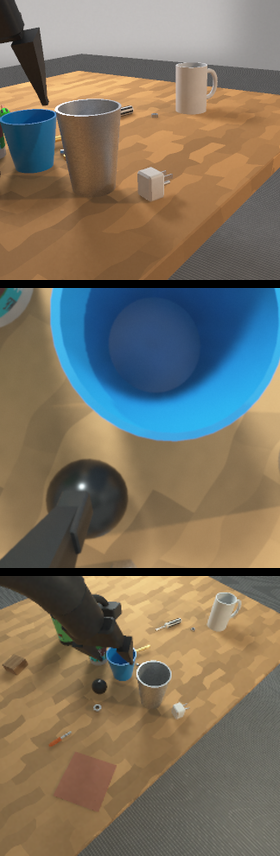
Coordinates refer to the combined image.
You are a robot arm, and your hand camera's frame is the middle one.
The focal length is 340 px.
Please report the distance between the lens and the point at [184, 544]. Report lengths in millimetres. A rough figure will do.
approx. 212 millimetres
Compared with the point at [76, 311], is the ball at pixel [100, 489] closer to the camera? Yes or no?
no
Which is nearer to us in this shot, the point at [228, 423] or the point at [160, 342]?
the point at [228, 423]
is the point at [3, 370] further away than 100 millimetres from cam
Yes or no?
yes
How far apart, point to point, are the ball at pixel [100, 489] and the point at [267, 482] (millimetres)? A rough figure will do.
approx. 111 millimetres
